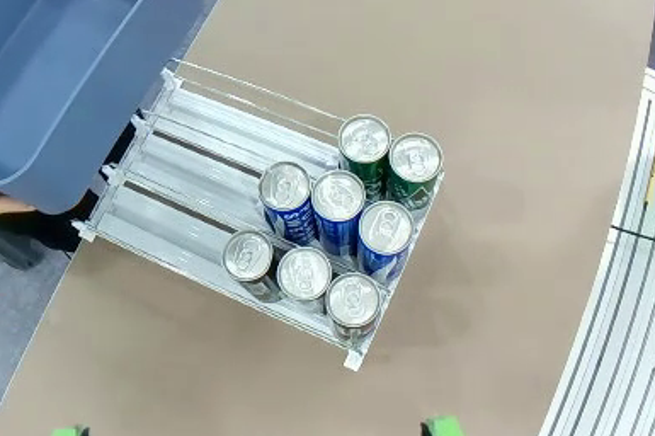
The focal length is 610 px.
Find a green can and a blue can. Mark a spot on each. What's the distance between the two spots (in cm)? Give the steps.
Green can: at (415, 160), depth ≈ 57.2 cm
Blue can: at (283, 186), depth ≈ 58.5 cm
Gap in the image plane ≈ 13.0 cm
Depth gap = 58.5 - 57.2 = 1.3 cm
Total distance = √(gap in the image plane² + depth gap²) = √(13.0² + 1.3²) = 13.1 cm
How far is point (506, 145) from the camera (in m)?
0.707
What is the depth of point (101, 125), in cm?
53.3
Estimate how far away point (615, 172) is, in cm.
67.5
